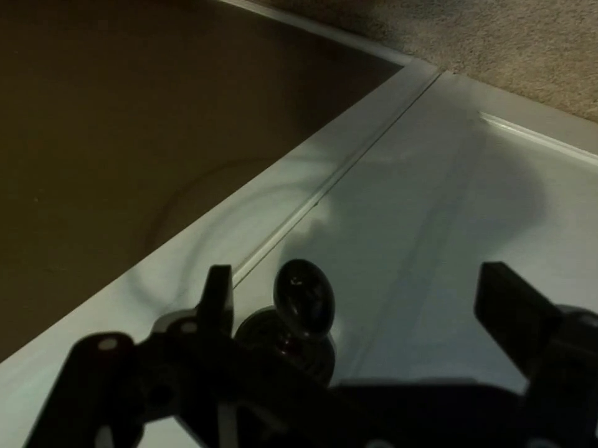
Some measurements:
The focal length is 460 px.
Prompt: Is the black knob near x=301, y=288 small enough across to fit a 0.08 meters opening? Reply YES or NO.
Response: YES

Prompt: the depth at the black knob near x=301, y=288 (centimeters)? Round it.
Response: Close to 26 centimeters.

